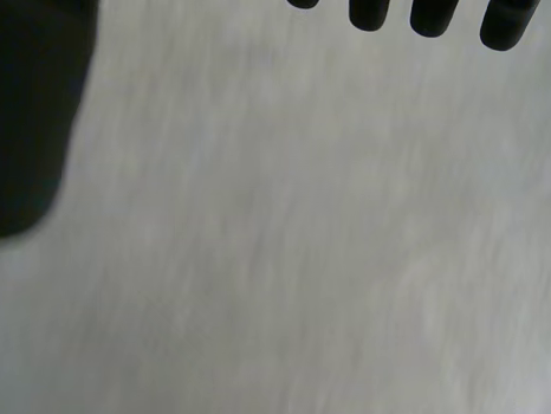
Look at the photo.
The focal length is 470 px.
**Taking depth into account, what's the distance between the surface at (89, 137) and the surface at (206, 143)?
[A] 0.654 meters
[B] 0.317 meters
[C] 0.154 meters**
C

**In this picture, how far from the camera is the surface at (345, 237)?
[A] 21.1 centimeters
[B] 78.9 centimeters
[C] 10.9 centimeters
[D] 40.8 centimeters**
B

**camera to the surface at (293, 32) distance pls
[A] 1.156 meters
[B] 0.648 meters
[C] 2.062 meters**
B

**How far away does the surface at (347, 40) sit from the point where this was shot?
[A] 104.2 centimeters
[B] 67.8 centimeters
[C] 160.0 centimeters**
B

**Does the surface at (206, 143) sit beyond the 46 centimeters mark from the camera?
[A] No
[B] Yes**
B

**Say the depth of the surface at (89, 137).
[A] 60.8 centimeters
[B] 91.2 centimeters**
A

